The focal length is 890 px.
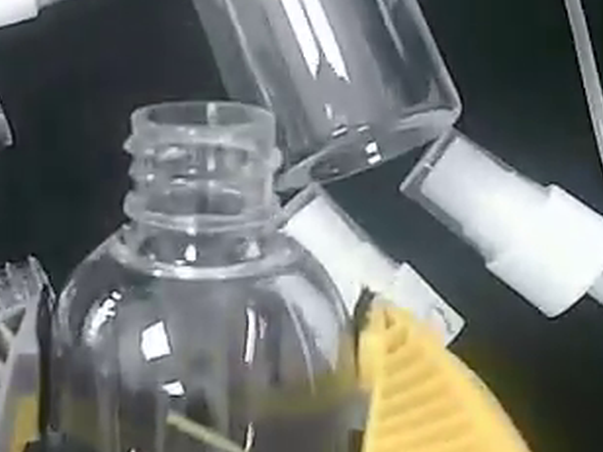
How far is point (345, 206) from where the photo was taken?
0.673 feet

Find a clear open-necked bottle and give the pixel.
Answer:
[198, 167]

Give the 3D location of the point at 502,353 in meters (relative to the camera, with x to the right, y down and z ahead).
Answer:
(0.043, 0.027, 0.202)

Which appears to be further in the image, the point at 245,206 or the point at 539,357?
the point at 539,357

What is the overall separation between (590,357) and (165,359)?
0.121 metres

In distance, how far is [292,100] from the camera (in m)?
0.177

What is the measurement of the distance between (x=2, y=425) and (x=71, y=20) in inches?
5.11

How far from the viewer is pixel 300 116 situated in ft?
0.577

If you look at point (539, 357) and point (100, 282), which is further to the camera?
point (539, 357)

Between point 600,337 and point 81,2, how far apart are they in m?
0.140

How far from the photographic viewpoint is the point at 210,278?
0.375ft

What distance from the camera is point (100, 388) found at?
0.113 m

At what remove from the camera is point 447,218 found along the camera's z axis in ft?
0.584

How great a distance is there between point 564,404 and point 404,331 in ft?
0.285

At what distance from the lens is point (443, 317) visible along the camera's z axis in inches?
7.56

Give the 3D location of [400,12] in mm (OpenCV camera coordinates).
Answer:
(19, -41, 176)

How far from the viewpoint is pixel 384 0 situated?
0.576 ft
